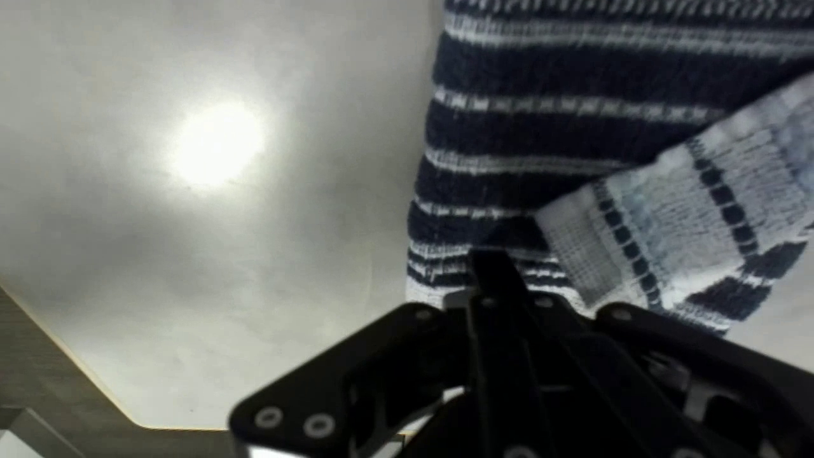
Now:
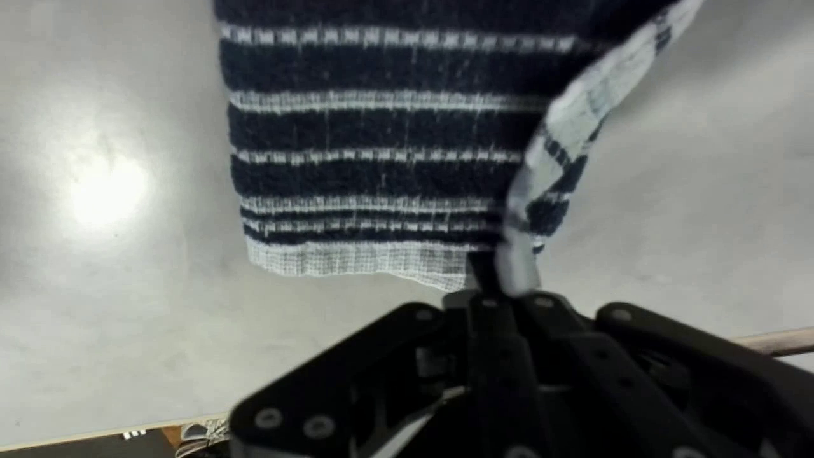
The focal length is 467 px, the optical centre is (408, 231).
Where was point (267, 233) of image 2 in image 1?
[433, 277]
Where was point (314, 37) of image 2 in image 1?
[529, 105]
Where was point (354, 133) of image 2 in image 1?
[543, 195]
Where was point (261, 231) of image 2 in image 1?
[428, 275]
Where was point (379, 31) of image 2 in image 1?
[599, 102]
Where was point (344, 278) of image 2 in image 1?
hidden
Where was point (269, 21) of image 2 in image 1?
[487, 89]
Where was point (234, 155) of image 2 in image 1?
[415, 204]
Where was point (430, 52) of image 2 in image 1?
[650, 124]
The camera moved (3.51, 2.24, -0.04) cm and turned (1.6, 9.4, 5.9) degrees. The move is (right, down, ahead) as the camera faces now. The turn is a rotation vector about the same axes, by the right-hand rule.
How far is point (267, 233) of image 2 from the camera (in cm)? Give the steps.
In image 1: (433, 277)
Lens distortion: small
With the camera's turn undone = (433, 277) rotated by (-1.6, -9.4, -5.9) degrees = (362, 292)
Shift in x = 362 - 267 = 95 px
Pixels from centre = 362 - 408 = -46 px
Depth = (focal length * move right - pixels from centre * move ahead) / shift = (467 * 3.51 - (-46) * (-0.04)) / 95 = (1639.17 - 1.84) / 95 = 1637.33 / 95 = 17.2 cm
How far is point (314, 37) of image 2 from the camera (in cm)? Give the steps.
In image 1: (529, 105)
Lens distortion: small
With the camera's turn undone = (529, 105) rotated by (-1.6, -9.4, -5.9) degrees = (437, 114)
Shift in x = 437 - 314 = 123 px
Pixels from centre = 437 - 408 = 29 px
Depth = (focal length * move right - pixels from centre * move ahead) / shift = (467 * 3.51 - 29 * (-0.04)) / 123 = (1639.17 - (-1.16)) / 123 = 1640.33 / 123 = 13.3 cm
